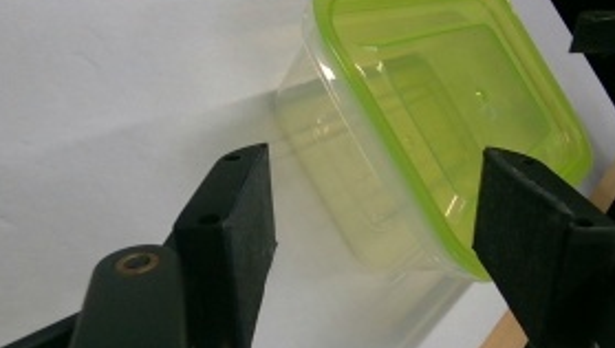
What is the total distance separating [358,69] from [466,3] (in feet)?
0.341

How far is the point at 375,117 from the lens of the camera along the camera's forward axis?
0.452 ft

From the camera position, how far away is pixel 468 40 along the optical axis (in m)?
0.205

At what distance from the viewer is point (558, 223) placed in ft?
0.246

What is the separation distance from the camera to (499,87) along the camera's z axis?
20.5 cm

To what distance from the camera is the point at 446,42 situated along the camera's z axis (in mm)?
195

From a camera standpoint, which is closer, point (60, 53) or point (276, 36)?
point (60, 53)

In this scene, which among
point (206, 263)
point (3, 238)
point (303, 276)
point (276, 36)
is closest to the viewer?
point (206, 263)

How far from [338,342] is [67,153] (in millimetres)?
101

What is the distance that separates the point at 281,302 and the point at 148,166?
0.193 ft

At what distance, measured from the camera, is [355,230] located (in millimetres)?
178

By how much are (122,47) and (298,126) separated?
0.064 m

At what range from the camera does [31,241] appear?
122 millimetres

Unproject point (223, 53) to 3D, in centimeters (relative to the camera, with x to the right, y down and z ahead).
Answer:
(-3.1, -4.5, 18.4)

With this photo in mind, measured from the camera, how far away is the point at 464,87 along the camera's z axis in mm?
190

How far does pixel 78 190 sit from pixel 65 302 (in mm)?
30

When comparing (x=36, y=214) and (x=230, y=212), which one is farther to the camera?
(x=36, y=214)

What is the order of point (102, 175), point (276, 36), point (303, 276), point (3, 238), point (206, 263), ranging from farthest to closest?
point (276, 36), point (303, 276), point (102, 175), point (3, 238), point (206, 263)

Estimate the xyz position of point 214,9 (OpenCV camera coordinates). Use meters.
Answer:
(-0.035, -0.063, 0.191)

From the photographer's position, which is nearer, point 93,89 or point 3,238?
point 3,238

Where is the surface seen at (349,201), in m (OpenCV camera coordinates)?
(0.016, 0.010, 0.177)

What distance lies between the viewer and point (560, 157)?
209 mm

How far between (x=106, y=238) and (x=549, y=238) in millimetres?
109
